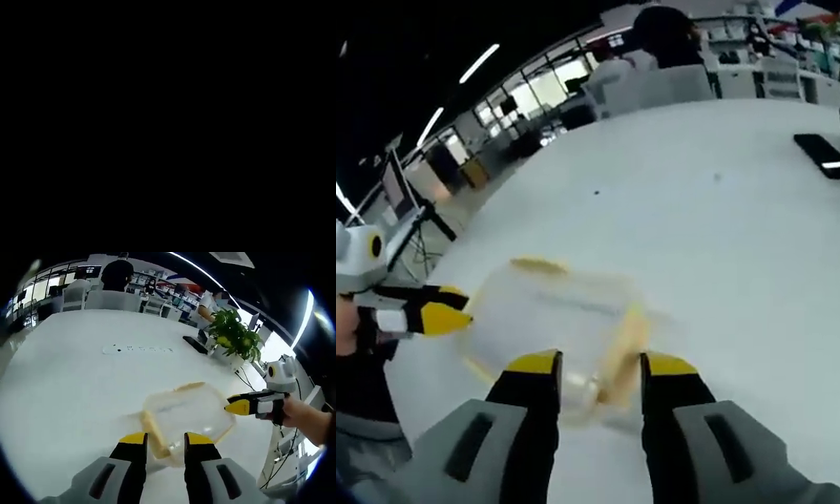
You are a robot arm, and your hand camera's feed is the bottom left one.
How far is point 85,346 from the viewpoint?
0.27m

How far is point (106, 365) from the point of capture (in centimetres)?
25.1

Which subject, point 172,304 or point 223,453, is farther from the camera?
point 172,304

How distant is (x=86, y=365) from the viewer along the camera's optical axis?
0.731 ft

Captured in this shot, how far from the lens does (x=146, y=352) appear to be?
359 mm

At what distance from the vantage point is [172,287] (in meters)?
3.30

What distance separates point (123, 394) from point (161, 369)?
14.3 cm

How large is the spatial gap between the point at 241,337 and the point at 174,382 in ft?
1.54

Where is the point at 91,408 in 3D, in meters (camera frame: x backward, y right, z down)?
(-0.166, -0.136, 0.047)

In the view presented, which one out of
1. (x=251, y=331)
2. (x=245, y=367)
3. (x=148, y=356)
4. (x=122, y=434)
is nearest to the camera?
(x=122, y=434)

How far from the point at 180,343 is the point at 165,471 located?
54.4cm

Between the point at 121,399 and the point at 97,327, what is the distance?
37.9cm

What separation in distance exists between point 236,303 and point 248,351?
6161mm

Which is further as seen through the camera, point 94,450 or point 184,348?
point 184,348

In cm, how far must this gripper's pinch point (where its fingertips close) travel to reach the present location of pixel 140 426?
7.9

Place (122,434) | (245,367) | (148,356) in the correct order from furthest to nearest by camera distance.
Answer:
1. (245,367)
2. (148,356)
3. (122,434)

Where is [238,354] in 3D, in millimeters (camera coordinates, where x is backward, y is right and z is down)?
(-511, 403, -158)

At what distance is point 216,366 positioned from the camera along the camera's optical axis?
534 mm

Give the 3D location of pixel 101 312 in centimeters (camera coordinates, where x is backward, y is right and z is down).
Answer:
(-53.1, -42.6, -46.3)

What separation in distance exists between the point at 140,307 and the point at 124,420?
3.02m

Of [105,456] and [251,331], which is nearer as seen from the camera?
[105,456]

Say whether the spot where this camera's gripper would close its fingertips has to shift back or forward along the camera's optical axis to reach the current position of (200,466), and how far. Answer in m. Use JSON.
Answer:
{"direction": "back", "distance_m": 0.072}

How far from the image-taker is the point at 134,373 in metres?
0.27

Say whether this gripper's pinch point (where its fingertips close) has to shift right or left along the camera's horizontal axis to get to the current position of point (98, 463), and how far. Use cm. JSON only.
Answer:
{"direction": "left", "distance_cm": 3.7}

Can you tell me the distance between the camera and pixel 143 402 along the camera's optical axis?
0.22 metres

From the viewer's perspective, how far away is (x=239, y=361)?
0.52m

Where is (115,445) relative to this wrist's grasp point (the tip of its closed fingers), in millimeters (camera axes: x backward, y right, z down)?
(-18, -78, 50)
